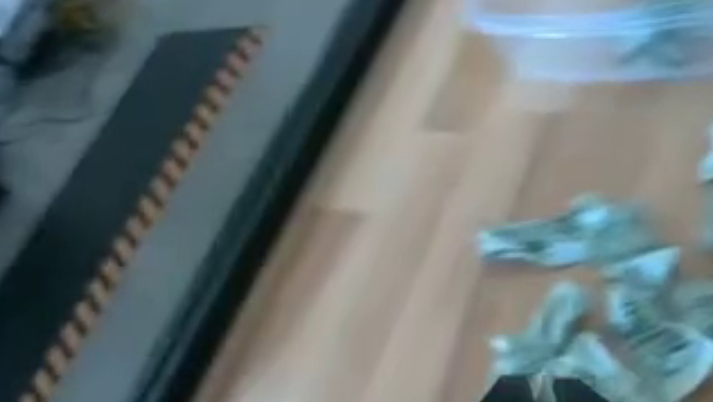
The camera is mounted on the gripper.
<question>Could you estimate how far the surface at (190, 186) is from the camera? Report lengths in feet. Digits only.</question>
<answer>6.9</answer>
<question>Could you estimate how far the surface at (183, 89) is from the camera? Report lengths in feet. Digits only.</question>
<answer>7.6</answer>
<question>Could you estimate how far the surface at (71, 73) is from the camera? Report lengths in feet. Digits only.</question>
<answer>9.3</answer>
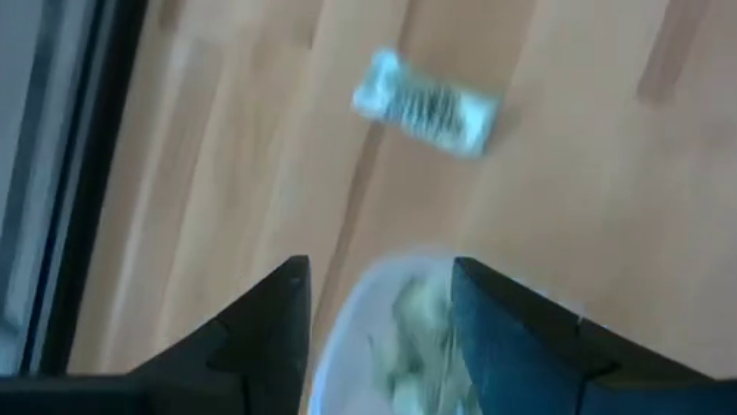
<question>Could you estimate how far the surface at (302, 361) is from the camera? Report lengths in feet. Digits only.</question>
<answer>0.3</answer>
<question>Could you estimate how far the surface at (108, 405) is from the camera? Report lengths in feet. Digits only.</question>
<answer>0.1</answer>
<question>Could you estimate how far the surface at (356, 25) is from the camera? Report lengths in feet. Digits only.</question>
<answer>0.7</answer>
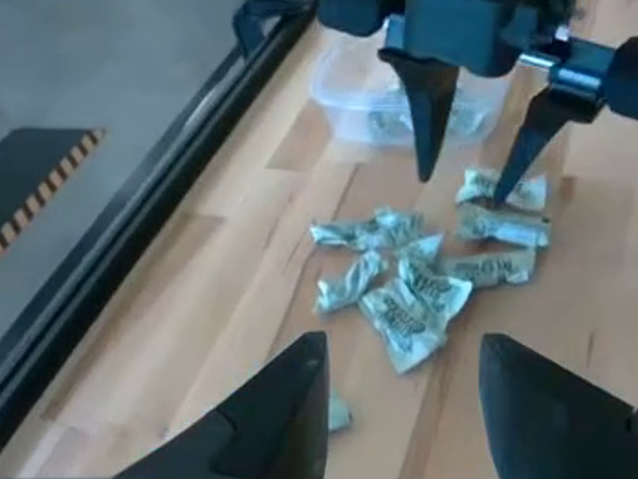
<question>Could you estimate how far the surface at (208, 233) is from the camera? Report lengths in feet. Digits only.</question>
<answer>1.4</answer>
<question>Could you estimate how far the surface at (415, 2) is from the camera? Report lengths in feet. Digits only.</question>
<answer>0.8</answer>
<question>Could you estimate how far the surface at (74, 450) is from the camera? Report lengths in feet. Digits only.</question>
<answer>1.1</answer>
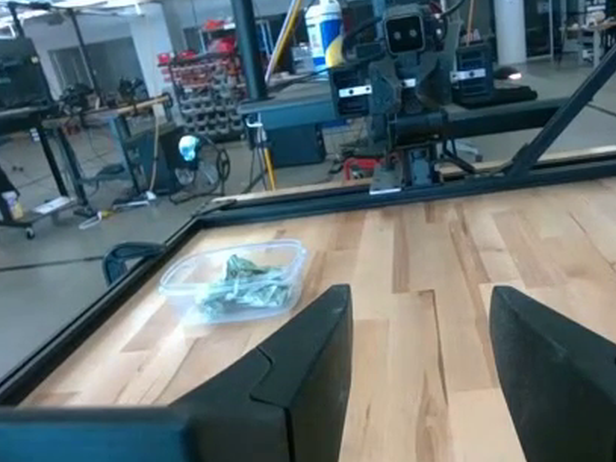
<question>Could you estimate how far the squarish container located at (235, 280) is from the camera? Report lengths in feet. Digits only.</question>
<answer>1.6</answer>
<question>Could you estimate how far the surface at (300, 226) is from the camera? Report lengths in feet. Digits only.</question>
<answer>2.2</answer>
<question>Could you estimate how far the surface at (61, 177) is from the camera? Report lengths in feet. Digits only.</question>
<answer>13.0</answer>
